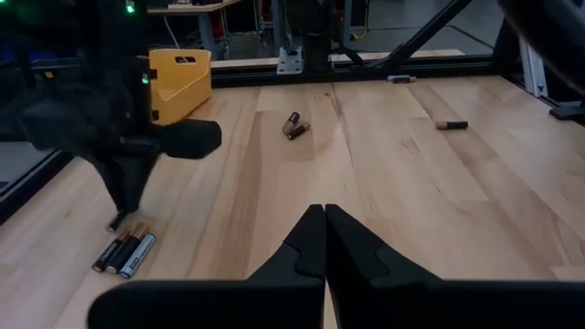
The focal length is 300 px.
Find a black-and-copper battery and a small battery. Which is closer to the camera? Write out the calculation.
Black-and-copper battery: at (139, 232), depth ≈ 28.8 cm
Small battery: at (126, 272), depth ≈ 25.3 cm
Comparison: 25.3 < 28.8
Closer: small battery
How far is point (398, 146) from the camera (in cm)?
39.5
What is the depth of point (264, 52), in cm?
332.8
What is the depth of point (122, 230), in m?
0.29
